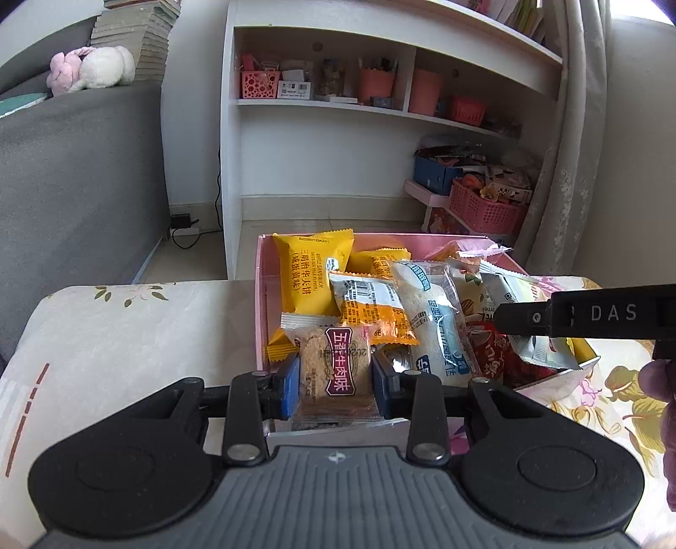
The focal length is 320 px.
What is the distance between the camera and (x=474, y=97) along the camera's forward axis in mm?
911

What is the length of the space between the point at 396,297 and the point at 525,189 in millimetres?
788

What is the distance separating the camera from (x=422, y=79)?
0.745 m

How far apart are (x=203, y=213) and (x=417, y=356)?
0.970 m

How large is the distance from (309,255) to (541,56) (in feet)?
2.639

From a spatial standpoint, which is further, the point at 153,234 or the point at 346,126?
the point at 346,126

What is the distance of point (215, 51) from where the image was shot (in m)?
0.687

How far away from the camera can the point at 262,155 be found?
3.164 feet

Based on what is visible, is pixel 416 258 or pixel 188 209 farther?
pixel 188 209

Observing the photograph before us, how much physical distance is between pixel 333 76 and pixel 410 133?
36.1cm

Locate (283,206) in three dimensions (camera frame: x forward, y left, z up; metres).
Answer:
(1.090, 0.184, 0.289)

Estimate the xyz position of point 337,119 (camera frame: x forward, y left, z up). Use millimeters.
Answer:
(938, -7, 555)

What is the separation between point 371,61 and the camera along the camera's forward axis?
0.778m

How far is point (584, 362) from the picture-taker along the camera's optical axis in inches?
6.78

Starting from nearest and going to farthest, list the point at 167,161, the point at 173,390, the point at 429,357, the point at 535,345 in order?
the point at 173,390, the point at 535,345, the point at 429,357, the point at 167,161

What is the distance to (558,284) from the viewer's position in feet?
1.165

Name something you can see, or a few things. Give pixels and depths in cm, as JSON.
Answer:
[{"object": "brown biscuit packet", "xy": [335, 372], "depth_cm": 14.0}]

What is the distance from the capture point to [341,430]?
133mm
